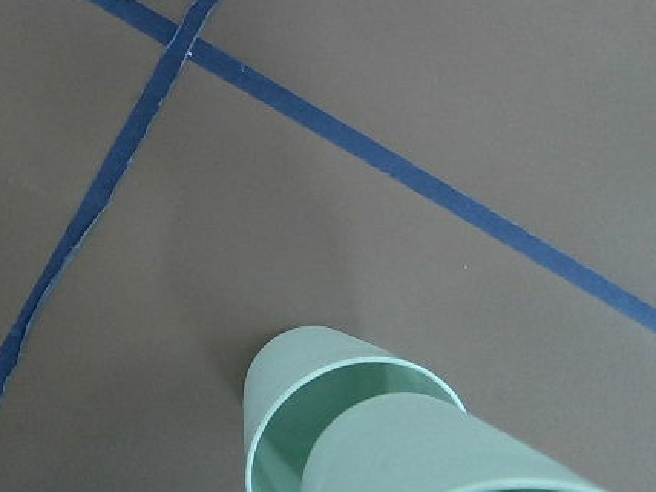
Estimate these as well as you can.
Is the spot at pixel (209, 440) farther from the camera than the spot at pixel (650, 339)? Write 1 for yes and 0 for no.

0

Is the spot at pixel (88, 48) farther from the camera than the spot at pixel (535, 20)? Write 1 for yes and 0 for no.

0

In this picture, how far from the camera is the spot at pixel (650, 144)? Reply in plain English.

Around 33.1 centimetres.

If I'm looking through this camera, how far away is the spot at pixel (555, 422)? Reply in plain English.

The depth is 33.8 centimetres.

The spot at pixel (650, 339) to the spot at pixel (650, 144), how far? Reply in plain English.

My estimate is 9.0 centimetres.

